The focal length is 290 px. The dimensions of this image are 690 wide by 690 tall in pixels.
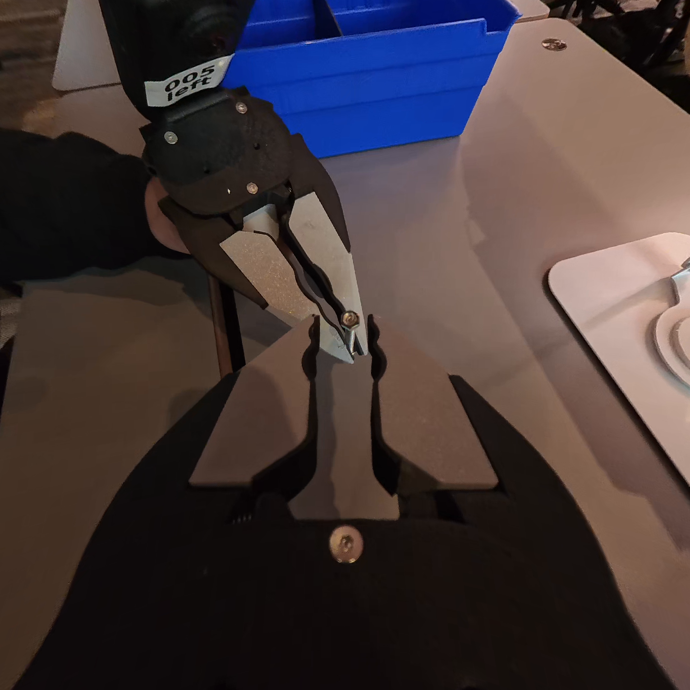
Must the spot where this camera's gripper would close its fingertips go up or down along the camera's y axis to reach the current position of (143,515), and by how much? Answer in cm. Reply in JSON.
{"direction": "down", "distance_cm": 4.8}

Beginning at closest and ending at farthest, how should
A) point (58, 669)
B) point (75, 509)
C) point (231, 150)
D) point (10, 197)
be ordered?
point (58, 669)
point (231, 150)
point (75, 509)
point (10, 197)

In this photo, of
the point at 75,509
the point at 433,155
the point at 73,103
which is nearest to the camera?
the point at 75,509

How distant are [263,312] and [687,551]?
1.082 ft

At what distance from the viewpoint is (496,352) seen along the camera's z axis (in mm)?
234

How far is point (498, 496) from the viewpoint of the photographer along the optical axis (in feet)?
0.201

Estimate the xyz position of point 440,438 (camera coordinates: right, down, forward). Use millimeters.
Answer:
(24, 24, 73)

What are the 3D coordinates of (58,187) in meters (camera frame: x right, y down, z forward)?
(-0.210, -0.115, 0.212)

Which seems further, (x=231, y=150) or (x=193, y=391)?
(x=193, y=391)

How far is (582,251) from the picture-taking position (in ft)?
0.901

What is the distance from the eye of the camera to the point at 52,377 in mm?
224

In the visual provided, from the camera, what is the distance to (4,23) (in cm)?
203.5

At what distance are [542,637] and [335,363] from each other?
7.66 inches

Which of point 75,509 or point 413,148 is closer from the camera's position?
point 75,509

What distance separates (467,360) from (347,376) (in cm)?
9.6

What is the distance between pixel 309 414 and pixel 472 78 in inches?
14.69

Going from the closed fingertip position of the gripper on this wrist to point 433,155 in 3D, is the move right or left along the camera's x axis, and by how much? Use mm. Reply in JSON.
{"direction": "right", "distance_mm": 101}

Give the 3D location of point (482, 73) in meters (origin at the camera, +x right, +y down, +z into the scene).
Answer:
(0.134, -0.265, 0.282)

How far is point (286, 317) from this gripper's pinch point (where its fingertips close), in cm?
3.6

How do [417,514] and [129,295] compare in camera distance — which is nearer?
[417,514]

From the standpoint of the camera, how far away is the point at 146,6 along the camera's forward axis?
7.8cm

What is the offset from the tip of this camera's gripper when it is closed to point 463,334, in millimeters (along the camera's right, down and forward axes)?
(99, 5, 87)

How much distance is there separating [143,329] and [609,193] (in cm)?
47.4

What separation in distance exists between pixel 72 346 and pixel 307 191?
0.751ft

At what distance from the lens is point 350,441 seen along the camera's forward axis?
0.206m

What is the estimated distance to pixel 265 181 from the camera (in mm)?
157

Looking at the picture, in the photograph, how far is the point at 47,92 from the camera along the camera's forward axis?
1.691 m
